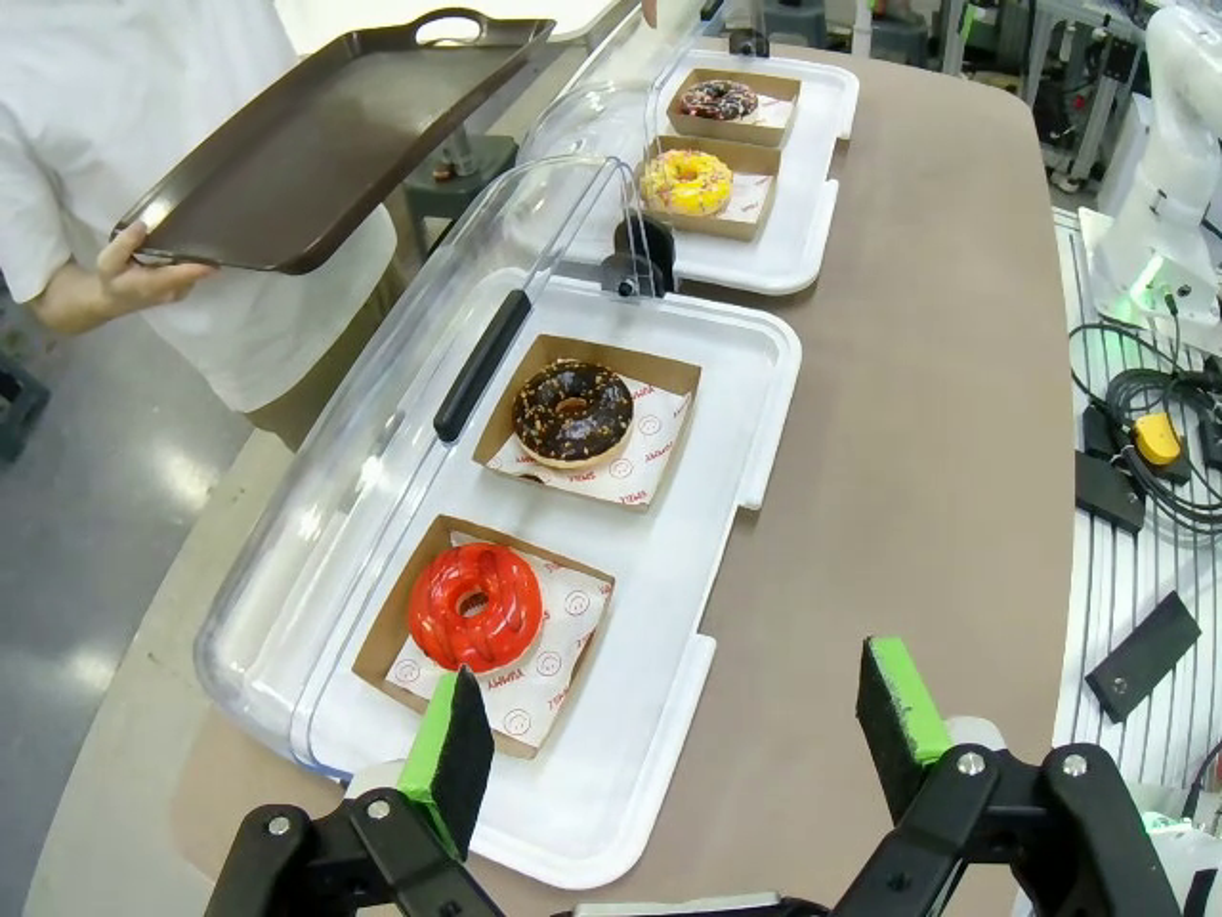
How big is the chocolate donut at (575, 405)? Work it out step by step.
True size ≈ 9.2 cm
Edge pixels: (513, 403), (630, 426)
Size in pixels = √((630 − 513)² + (426 − 403)²) = 119 px
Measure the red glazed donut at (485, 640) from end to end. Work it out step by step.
True size ≈ 9.1 cm
Edge pixels: (429, 656), (524, 560)
Size in pixels = √((524 − 429)² + (656 − 560)²) = 135 px
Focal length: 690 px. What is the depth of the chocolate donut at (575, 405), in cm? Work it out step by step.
Depth = focal length × true size ÷ size in pixels = 690 × 9.2 ÷ 119 = 53.3 cm
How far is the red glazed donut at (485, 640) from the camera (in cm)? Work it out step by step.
Depth = focal length × true size ÷ size in pixels = 690 × 9.1 ÷ 135 = 46.5 cm
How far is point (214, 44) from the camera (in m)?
0.503
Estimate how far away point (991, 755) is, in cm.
9.0
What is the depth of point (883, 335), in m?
0.571
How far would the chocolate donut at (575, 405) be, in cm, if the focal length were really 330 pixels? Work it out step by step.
Depth = focal length × true size ÷ size in pixels = 330 × 9.2 ÷ 119 = 25.5 cm
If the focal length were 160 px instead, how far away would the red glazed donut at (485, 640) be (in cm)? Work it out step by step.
Depth = focal length × true size ÷ size in pixels = 160 × 9.1 ÷ 135 = 10.8 cm
